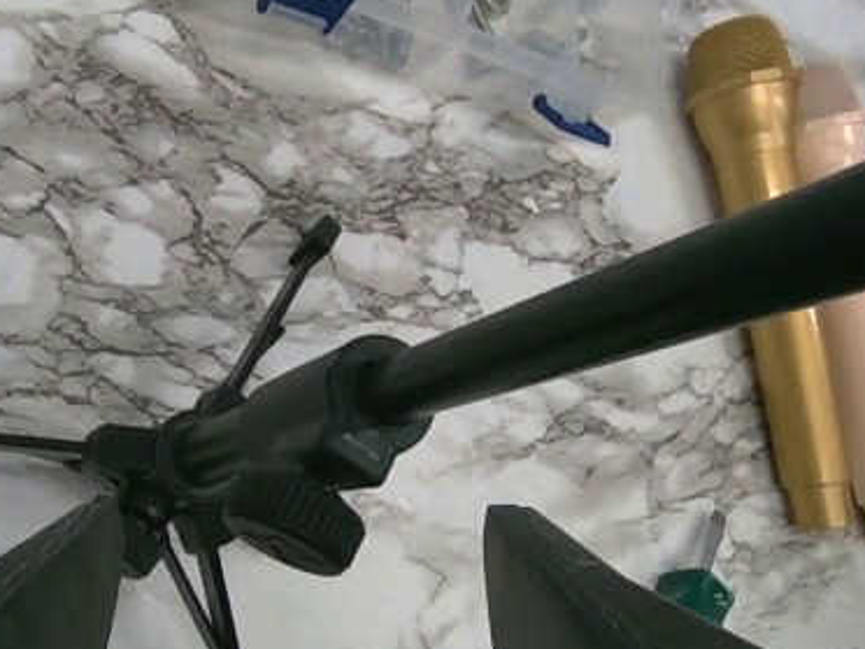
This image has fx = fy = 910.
Prompt: Gripper's leading side when heading for the gold microphone at pixel [742, 77], camera view: right or left?
Response: right

Prompt: Do you disagree or agree: the gripper isn't to the left of the gold microphone at pixel [742, 77] in the wrist camera image.
Response: disagree

Prompt: Which way should the green stubby screwdriver at pixel [701, 580] slide to get closer to the centre of the photo, left or right?
Response: left

